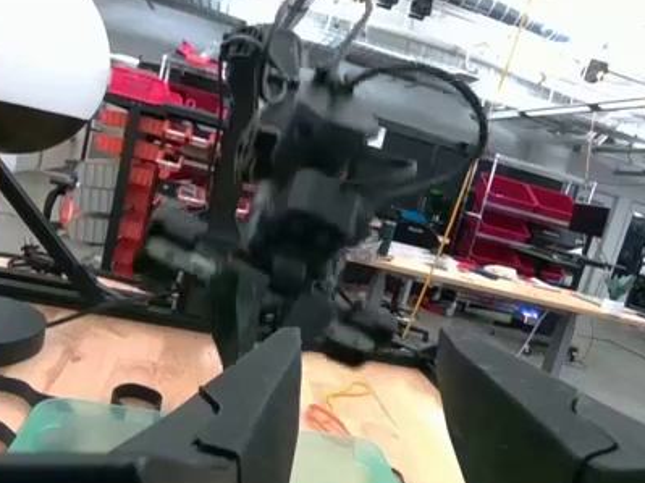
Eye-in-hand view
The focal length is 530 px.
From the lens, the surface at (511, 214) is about 4.51 m away.
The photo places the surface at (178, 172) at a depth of 2.68 m.
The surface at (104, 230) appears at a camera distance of 2.83 m.
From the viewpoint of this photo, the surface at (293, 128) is 0.35 m away.
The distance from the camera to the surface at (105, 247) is 2.64 m.
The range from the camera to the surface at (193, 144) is 2.68 m.
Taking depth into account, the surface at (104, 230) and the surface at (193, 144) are 0.70 m apart.
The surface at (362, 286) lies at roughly 2.91 m from the camera.
